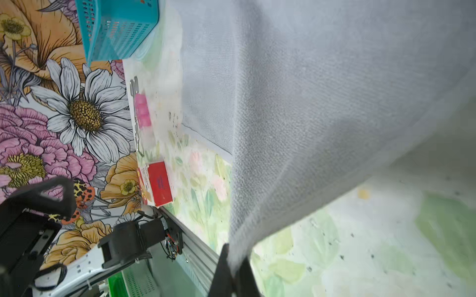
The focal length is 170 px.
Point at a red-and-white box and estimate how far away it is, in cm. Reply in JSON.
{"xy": [159, 182], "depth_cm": 42.1}
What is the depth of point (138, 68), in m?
0.474
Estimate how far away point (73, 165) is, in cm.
57.8
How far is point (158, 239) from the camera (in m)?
0.441
